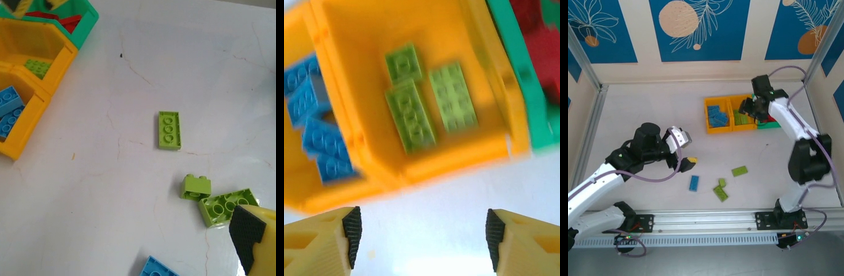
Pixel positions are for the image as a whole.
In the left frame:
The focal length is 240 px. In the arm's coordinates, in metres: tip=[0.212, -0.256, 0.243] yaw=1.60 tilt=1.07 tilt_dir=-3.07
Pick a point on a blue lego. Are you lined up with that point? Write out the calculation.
Blue lego: pixel (159, 267)
Where the gripper would land if lowered vertically: (123, 272)
Offset right in the image: about 0.040 m
Offset up in the image: about 0.004 m
Image right, in the arm's axes = (cos(yaw), sin(yaw)) = (cos(1.60), sin(1.60)) = (-0.029, 1.000)
Image up, in the arm's axes = (-sin(yaw), cos(yaw)) = (-1.000, -0.029)
Move = offset right * image right + offset up * image up = 0.040 * (-0.029, 1.000) + 0.004 * (-1.000, -0.029) = (-0.005, 0.040) m
Goal = tip + move = (0.212, -0.256) + (-0.005, 0.040) = (0.207, -0.216) m
Length of the move = sqrt((-0.005)^2 + 0.040^2) = 0.040 m
Lined up (within 0.02 m)? 0.040 >= 0.02, so no
